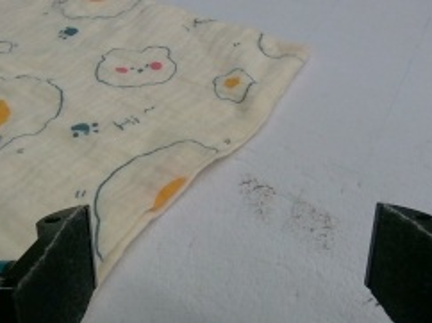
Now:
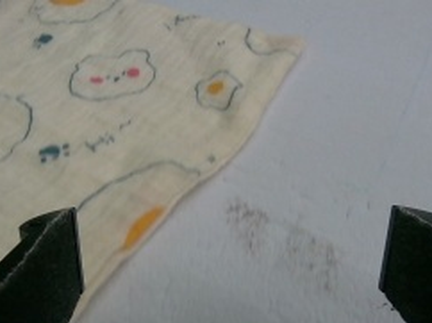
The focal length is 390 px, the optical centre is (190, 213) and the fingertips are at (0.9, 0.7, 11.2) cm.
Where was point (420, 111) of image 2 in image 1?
[403, 111]
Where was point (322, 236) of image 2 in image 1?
[320, 207]
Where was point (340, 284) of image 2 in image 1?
[336, 244]
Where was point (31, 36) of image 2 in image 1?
[56, 28]
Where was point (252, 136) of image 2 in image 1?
[264, 125]
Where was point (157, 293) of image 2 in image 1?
[182, 247]
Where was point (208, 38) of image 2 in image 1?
[225, 40]
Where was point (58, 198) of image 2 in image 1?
[90, 168]
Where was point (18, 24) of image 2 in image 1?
[43, 16]
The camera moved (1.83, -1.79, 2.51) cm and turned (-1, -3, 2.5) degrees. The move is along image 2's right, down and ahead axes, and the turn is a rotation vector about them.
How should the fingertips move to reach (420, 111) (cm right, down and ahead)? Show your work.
Match in image 1: (403, 111)
Lens distortion: small
With the camera's turn undone = (403, 111) rotated by (1, 3, -2.5) degrees = (426, 90)
Disparity in y = 90 - 111 = -21 px
Pixels from centre = 90 - 213 = -123 px
Depth = (focal length * move down - pixels from centre * move ahead) / disparity = (390 * (-1.79) - (-123) * 2.51) / (-21) = (-698.1 - (-308.73)) / (-21) = -389.37 / (-21) = 18.5 cm
Right of the camera = (x - centre x) * depth / focal length = (420 - 190) * 18.5 / 390 = 10.9 cm
Down from the camera = (y - centre y) * depth / focal length = (111 - 213) * 18.5 / 390 = -4.8 cm
Offset = (right, down, depth) - fingertips = (10.9, -4.8, 18.5) - (0.9, 0.7, 11.2) = (10.0, -5.5, 7.3) cm
Is that point where the fingertips would close? no
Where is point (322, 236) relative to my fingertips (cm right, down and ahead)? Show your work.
Match in image 1: (320, 207)
Lens distortion: small
With the camera's turn undone = (320, 207) rotated by (1, 3, -2.5) degrees = (343, 194)
Disparity in y = 194 - 236 = -42 px
Pixels from centre = 194 - 213 = -19 px
Depth = (focal length * move down - pixels from centre * move ahead) / disparity = (390 * (-1.79) - (-19) * 2.51) / (-42) = (-698.1 - (-47.69)) / (-42) = -650.41 / (-42) = 15.5 cm
Right of the camera = (x - centre x) * depth / focal length = (322 - 190) * 15.5 / 390 = 5.2 cm
Down from the camera = (y - centre y) * depth / focal length = (236 - 213) * 15.5 / 390 = 0.9 cm
Offset = (right, down, depth) - fingertips = (5.2, 0.9, 15.5) - (0.9, 0.7, 11.2) = (4.3, 0.2, 4.3) cm
Is that point where the fingertips would close? no
